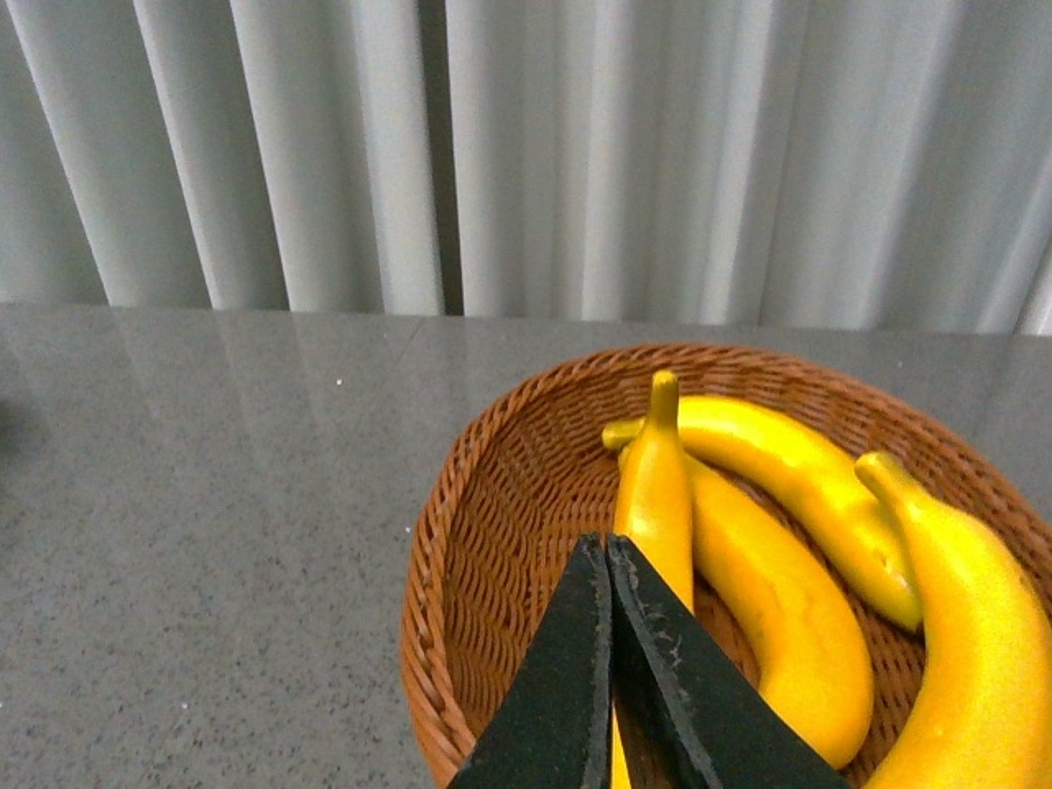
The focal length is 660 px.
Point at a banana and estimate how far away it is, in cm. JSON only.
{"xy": [740, 436], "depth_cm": 37.1}
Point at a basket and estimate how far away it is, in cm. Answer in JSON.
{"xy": [528, 480], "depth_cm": 35.9}
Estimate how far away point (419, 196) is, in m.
0.584
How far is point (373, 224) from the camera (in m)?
0.625
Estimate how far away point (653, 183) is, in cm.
57.8
